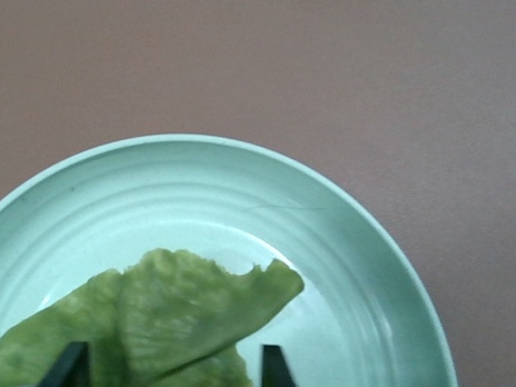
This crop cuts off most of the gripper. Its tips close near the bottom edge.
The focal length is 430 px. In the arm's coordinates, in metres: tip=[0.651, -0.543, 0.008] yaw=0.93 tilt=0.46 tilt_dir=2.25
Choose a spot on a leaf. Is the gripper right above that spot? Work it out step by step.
Leaf: pixel (177, 320)
Spot straight below the gripper: (174, 375)
Error right in the picture ≈ 0.001 m
Error up in the picture ≈ 0.020 m
Picture right, in the arm's axes = (cos(yaw), sin(yaw)) = (cos(0.93), sin(0.93)) = (0.598, 0.802)
Picture up, in the arm's axes = (-sin(yaw), cos(yaw)) = (-0.802, 0.598)
Move = error right × picture right + error up × picture up = 0.001 × (0.598, 0.802) + 0.020 × (-0.802, 0.598) = (-0.015, 0.013) m
Goal = tip + move = (0.651, -0.543) + (-0.015, 0.013) = (0.636, -0.530) m
Distance to move = √((-0.015)² + 0.013²) = 0.01985 m
Lined up (within 0.02 m)? 0.01985 < 0.02, so yes
